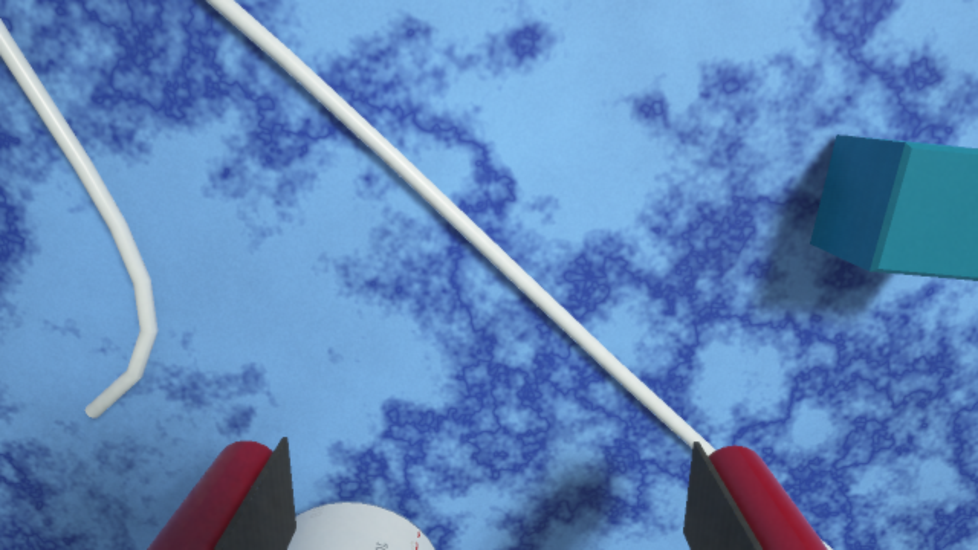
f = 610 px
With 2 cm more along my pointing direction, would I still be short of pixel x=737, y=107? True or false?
true

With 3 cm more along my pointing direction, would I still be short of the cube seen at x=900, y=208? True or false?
false

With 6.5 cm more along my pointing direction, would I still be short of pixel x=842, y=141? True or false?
false

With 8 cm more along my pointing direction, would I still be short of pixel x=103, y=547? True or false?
false

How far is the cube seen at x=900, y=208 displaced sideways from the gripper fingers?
right: 8.6 cm

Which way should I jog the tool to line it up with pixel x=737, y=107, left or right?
right

